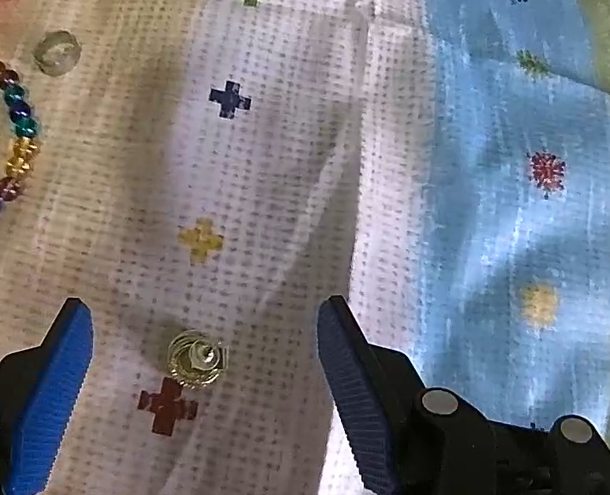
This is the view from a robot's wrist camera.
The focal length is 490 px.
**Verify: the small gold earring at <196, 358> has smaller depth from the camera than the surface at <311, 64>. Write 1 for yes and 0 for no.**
1

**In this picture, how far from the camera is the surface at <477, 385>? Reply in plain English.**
169 mm, roughly.

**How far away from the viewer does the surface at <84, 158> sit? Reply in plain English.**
The surface at <84, 158> sits about 164 mm away.

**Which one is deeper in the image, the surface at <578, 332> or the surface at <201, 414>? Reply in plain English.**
The surface at <578, 332> is deeper.

